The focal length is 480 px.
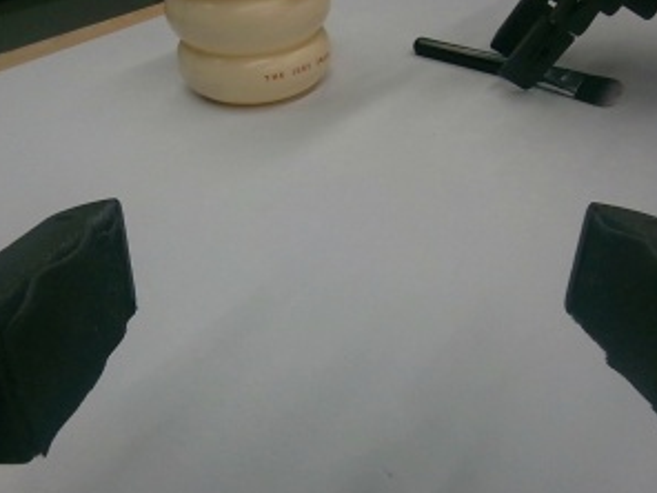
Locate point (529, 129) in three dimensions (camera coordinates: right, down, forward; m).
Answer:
(0.116, -0.067, 0.279)

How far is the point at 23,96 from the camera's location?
33.4 centimetres

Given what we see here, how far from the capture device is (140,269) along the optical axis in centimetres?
20.4

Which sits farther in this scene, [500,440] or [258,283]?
[258,283]

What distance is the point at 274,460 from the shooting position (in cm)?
14.4

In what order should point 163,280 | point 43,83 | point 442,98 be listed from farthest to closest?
point 43,83, point 442,98, point 163,280

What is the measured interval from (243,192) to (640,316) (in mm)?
194

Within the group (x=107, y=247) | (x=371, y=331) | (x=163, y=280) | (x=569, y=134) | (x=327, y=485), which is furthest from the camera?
(x=569, y=134)

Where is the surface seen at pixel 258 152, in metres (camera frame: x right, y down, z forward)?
(-0.039, -0.053, 0.270)

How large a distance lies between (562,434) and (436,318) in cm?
5.5

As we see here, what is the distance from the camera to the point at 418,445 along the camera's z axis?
14.7 centimetres

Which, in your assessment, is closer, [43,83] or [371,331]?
[371,331]

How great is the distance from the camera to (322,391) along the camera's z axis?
16.1 centimetres

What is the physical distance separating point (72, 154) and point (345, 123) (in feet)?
0.527

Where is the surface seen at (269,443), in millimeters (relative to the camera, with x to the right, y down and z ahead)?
(-18, 61, 148)

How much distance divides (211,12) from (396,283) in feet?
0.606

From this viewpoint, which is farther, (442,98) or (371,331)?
(442,98)

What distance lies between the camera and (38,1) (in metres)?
1.480

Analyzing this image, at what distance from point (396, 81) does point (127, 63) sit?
209mm

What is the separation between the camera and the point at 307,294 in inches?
7.58

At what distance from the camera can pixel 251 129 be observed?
288mm

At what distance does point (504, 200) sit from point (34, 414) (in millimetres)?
214

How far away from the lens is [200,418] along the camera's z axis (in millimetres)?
155
